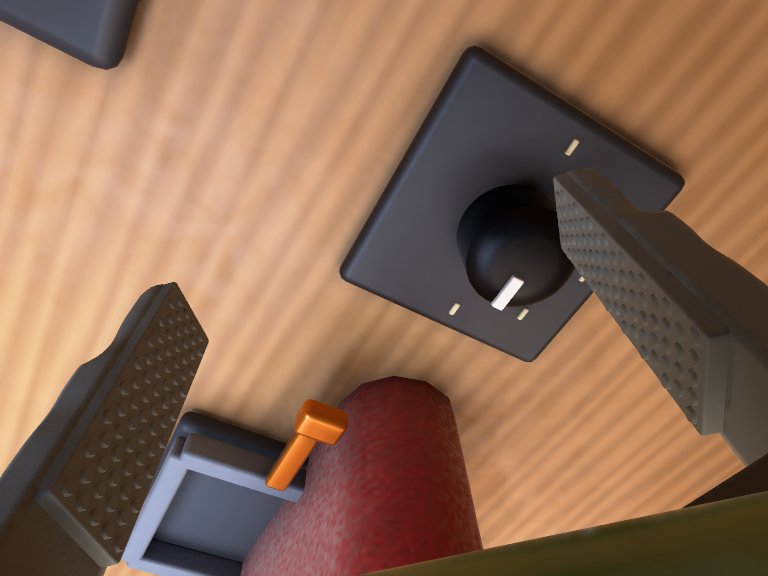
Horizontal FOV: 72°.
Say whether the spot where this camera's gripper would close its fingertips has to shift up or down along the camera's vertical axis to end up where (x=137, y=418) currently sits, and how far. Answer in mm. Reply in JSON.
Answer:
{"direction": "down", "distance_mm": 35}

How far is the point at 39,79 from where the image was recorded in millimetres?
231

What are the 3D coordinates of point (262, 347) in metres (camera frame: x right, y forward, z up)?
(-0.072, 0.310, -0.035)

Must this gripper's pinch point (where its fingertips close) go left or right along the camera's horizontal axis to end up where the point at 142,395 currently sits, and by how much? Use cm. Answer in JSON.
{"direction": "left", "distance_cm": 5.0}

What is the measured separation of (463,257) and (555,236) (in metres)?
0.04

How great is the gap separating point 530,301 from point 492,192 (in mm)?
55

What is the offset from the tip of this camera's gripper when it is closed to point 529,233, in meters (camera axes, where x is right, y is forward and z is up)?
(0.067, 0.082, 0.017)

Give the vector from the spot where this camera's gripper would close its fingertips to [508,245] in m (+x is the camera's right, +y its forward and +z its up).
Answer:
(0.059, 0.084, 0.012)

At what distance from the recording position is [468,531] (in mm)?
250

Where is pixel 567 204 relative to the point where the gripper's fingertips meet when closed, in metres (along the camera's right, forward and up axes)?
(0.049, -0.019, 0.014)

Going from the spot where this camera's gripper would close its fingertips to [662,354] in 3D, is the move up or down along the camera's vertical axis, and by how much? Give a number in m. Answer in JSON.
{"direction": "down", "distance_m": 0.018}

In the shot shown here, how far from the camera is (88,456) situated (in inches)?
3.80

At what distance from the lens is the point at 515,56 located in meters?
0.23

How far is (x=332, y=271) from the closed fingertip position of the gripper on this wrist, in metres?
0.14

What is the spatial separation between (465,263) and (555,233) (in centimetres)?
4.1

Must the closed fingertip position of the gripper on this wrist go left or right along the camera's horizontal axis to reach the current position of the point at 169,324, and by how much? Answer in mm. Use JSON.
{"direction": "left", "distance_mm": 52}

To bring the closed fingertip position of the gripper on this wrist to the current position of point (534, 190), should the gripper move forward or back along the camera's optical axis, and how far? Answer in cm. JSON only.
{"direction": "forward", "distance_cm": 10.2}

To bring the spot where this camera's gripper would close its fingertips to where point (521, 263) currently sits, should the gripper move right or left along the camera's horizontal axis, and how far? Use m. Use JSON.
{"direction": "right", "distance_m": 0.066}

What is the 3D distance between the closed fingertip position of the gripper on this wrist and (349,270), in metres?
0.13

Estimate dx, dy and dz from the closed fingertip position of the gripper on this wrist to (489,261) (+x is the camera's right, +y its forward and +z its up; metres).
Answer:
(0.051, 0.088, 0.005)
